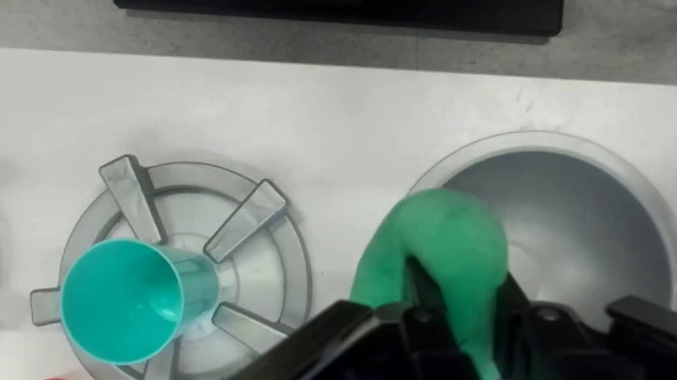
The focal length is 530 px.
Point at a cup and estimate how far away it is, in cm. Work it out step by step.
Position in the image: (139, 288)
Endpoints: (124, 364), (149, 244)
Size in the image = √((149 - 124)² + (364 - 244)²) = 123 px
Real size ≈ 5.7 cm
Distance from the camera = focal length × real size / size in the image = 530 × 5.7 / 123 = 24.6 cm
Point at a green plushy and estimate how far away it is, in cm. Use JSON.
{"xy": [439, 228], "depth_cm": 16.3}
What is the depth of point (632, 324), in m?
0.122
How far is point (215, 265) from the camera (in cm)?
28.8
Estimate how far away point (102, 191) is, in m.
0.296
